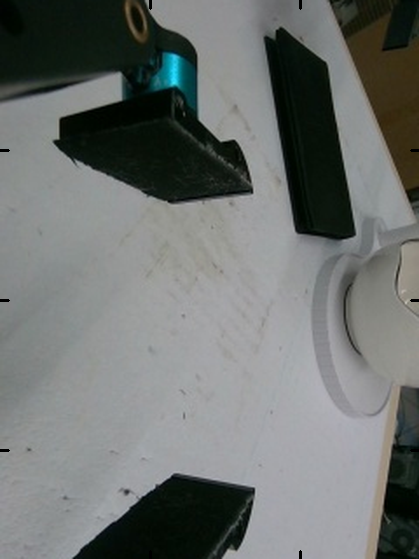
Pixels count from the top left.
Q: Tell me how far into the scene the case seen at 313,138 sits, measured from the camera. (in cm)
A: It's 36.4 centimetres away.
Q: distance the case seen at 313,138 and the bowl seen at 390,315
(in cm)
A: I get 17.7 centimetres.
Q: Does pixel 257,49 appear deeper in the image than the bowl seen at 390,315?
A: Yes
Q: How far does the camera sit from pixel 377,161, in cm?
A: Estimated at 55.3 centimetres.
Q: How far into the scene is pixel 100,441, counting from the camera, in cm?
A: 17.3 centimetres.
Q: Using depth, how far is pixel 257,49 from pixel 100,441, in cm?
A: approx 34.4 centimetres
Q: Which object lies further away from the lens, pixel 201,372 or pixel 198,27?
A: Pixel 198,27 sits farther back.
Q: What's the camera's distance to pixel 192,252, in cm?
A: That's 24.2 centimetres.
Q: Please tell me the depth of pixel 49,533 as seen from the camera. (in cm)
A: Somewhere near 14.9 centimetres.
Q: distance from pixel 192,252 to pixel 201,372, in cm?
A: Approximately 7.5 centimetres.
